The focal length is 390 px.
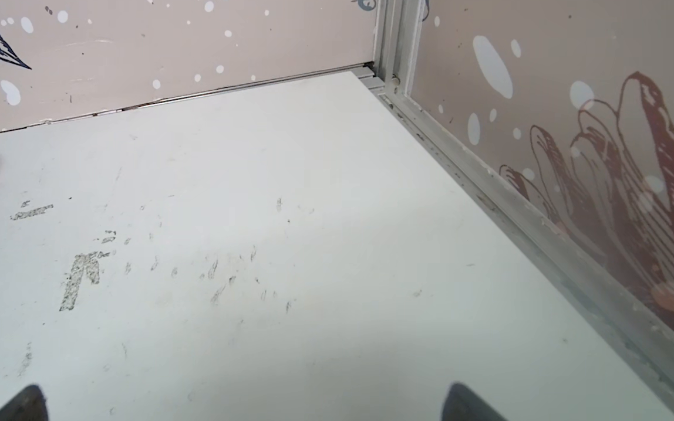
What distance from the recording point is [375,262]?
27.2 cm

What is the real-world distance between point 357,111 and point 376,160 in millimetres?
78

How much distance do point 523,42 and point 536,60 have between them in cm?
1.9

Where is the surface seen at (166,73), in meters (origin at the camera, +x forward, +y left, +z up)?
(0.434, 0.204, 0.154)

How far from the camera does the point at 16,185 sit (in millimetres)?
295

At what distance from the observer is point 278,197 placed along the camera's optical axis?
1.019ft

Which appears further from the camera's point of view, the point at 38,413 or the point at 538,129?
the point at 538,129

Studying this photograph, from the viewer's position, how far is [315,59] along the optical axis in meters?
0.498

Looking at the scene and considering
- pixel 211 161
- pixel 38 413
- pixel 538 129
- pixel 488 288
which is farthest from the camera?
pixel 538 129

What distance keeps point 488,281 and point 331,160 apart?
14.5 cm

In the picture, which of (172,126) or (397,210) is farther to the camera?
(172,126)

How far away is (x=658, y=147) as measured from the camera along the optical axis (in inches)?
11.37

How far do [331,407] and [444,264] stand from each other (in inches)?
4.53

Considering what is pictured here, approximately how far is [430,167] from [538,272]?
106 millimetres

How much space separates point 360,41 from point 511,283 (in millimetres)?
344

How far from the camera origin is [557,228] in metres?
0.373

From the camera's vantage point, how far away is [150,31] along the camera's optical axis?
15.79 inches

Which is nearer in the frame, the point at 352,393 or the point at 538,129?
the point at 352,393

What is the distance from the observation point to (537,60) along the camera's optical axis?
0.350 meters

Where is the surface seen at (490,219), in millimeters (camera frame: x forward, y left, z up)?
(309, -101, -4)

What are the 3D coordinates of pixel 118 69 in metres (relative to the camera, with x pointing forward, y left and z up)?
(0.408, 0.254, 0.154)

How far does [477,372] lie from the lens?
0.228m

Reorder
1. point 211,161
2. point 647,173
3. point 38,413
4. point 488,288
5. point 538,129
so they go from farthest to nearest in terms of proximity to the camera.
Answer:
point 538,129 > point 211,161 > point 647,173 > point 488,288 > point 38,413
